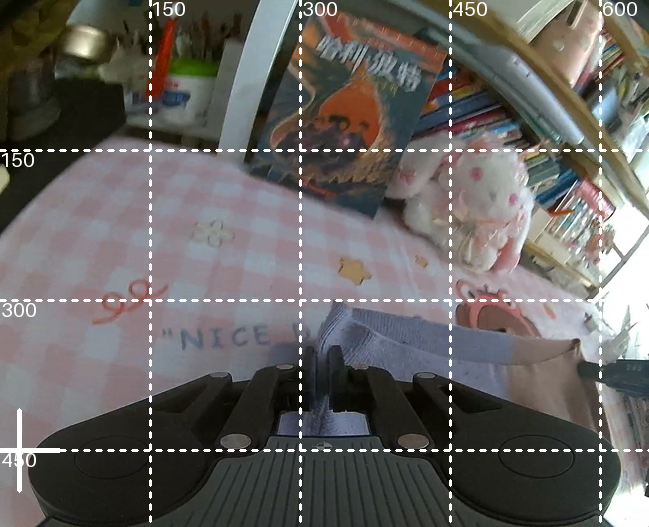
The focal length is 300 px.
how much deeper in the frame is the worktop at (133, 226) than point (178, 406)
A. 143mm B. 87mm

A

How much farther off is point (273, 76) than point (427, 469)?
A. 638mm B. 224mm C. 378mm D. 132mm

B

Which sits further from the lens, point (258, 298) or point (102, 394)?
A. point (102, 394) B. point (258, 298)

B

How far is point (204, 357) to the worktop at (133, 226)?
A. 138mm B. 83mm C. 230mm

A

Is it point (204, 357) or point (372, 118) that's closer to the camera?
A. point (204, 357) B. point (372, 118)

A

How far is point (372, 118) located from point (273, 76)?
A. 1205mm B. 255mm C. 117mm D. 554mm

C

